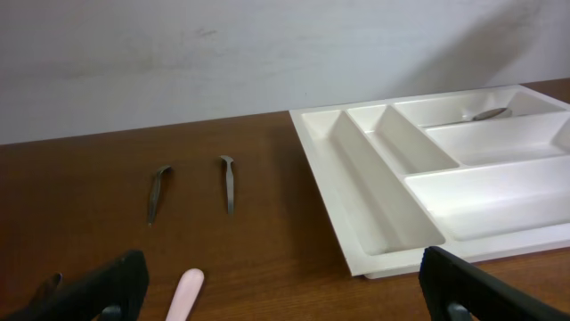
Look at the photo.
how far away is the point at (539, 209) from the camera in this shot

approx. 33.5 centimeters

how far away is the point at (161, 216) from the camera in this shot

approx. 36.5 centimeters

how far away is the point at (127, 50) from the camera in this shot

approx. 52.2 centimeters

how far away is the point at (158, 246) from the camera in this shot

approx. 32.4 centimeters

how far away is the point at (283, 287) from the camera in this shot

approx. 27.2 centimeters

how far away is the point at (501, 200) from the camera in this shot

approx. 35.0 centimeters

